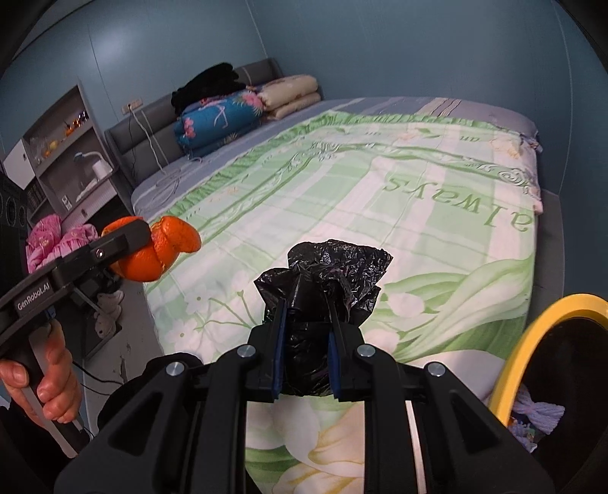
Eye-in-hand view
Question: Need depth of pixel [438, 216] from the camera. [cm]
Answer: 37.4 cm

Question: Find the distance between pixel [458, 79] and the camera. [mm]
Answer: 948 mm

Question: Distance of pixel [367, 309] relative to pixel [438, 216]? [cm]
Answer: 32.7 cm

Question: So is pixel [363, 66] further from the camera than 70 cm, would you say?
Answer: Yes

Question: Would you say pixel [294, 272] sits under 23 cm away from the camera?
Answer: Yes

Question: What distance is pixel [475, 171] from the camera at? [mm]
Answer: 428 mm

